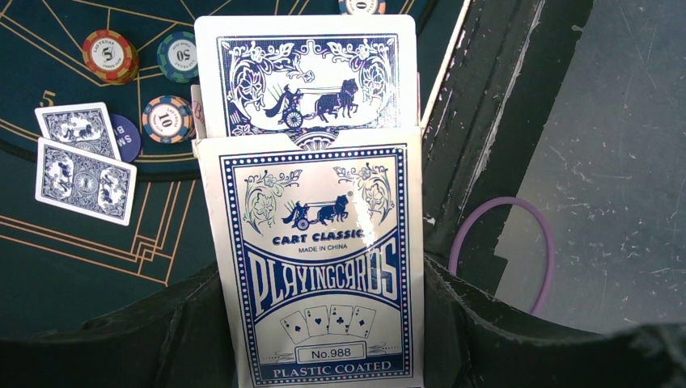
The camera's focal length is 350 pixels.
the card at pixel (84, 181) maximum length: 89 mm
